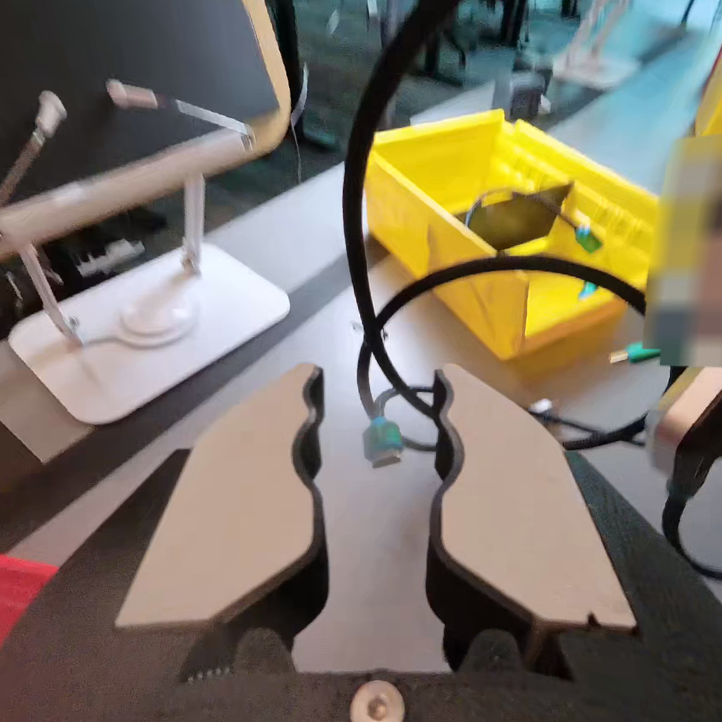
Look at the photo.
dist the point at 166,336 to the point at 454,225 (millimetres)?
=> The distance is about 287 mm.
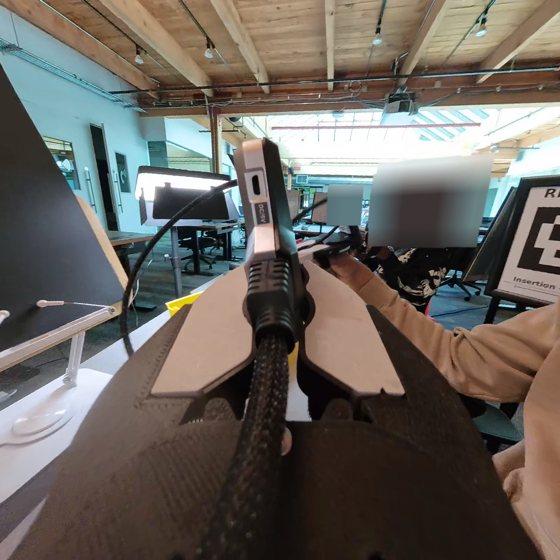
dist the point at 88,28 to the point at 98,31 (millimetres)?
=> The distance is about 114 mm.
